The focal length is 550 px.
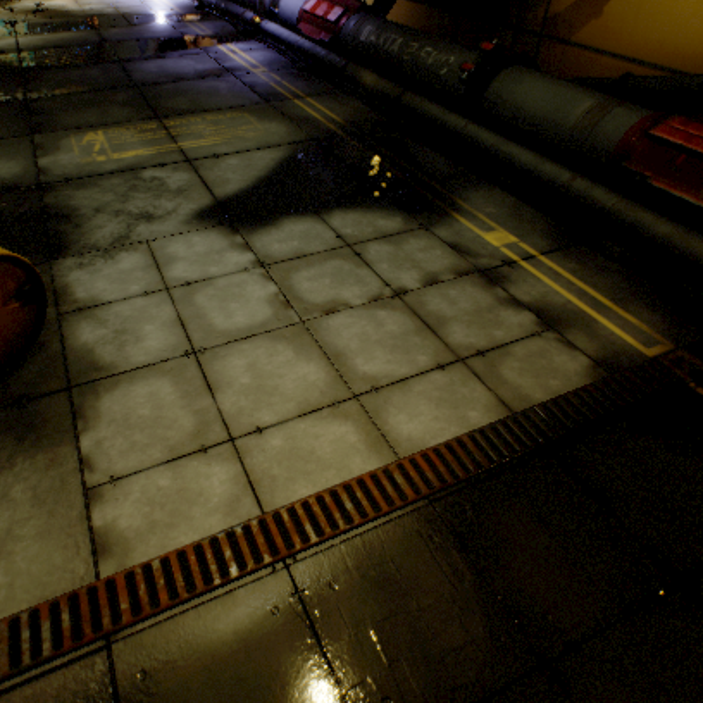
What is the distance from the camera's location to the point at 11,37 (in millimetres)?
9594

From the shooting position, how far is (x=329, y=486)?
9.20 ft

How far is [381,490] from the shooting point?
2793 mm

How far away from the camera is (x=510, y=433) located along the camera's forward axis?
10.2 feet

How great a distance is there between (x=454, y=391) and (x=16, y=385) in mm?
2582

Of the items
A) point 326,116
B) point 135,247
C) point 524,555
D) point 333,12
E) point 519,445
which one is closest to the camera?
point 524,555

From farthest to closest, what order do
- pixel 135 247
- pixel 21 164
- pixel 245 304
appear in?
pixel 21 164 → pixel 135 247 → pixel 245 304

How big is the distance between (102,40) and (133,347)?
913 centimetres

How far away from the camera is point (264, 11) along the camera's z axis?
10.5m

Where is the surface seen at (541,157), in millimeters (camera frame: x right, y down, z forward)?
(1790, -1866, 5240)

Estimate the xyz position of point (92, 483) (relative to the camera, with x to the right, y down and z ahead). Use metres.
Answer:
(-1.29, 0.64, 2.71)

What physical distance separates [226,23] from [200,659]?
40.1 feet

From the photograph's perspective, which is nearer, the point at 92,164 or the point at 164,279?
the point at 164,279

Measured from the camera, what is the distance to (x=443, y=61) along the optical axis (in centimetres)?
653

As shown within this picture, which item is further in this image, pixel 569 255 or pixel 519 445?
pixel 569 255

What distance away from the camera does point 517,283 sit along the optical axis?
166 inches

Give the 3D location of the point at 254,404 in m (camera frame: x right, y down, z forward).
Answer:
(-0.57, 0.28, 3.16)

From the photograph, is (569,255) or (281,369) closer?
(281,369)

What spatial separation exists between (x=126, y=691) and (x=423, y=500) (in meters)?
1.45

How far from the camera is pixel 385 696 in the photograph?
218 cm

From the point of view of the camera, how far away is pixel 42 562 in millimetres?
2411

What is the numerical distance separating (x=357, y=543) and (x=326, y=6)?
8.92 meters

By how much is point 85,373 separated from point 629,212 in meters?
4.25
